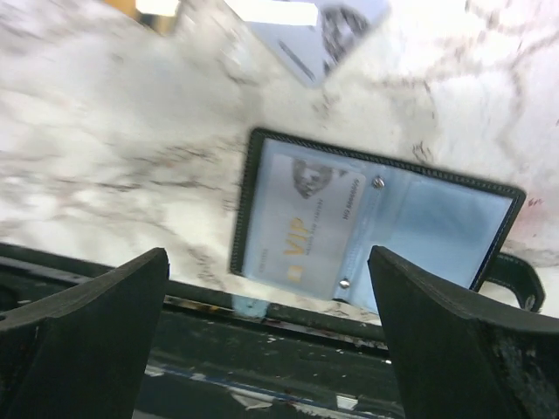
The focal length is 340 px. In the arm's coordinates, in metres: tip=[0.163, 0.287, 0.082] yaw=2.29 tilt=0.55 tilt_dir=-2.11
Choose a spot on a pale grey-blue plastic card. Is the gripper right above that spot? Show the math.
Pale grey-blue plastic card: at (325, 207)
Spot straight below the gripper: (291, 207)
Gap right in the image ≈ 0.020 m
Gap up in the image ≈ 0.002 m
Image right, in the arm's axes = (cos(yaw), sin(yaw)) = (cos(2.29), sin(2.29)) = (-0.659, 0.752)
Image up, in the arm's axes = (-sin(yaw), cos(yaw)) = (-0.752, -0.659)
Move = gap right × image right + gap up × image up = 0.020 × (-0.659, 0.752) + 0.002 × (-0.752, -0.659) = (-0.015, 0.014) m
Target = tip + move = (0.163, 0.287) + (-0.015, 0.014) = (0.148, 0.301) m
Distance to move = √((-0.015)² + 0.014²) = 0.021 m
Lined up (within 0.02 m)? 0.021 ≥ 0.02, so no
